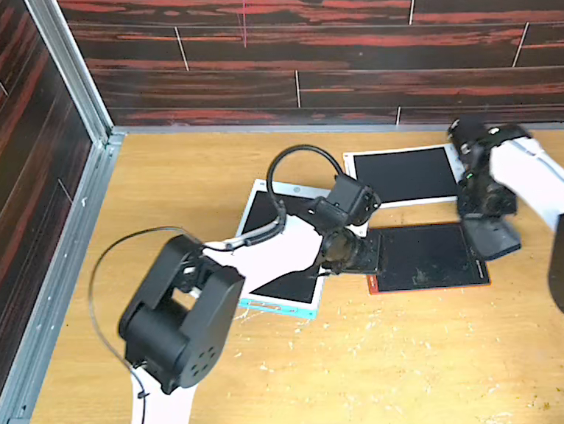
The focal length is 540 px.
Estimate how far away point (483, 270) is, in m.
0.995
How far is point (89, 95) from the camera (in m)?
1.154
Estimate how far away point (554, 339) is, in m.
0.915
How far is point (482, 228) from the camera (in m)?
1.000
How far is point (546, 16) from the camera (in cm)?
102.4
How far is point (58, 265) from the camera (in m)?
1.065
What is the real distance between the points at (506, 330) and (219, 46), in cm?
75.5
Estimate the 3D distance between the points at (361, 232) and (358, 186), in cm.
12.4
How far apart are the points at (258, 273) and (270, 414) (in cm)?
36.2
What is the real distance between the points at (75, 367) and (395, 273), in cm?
56.5
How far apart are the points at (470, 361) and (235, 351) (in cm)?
39.3
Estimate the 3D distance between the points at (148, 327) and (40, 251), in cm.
61.5
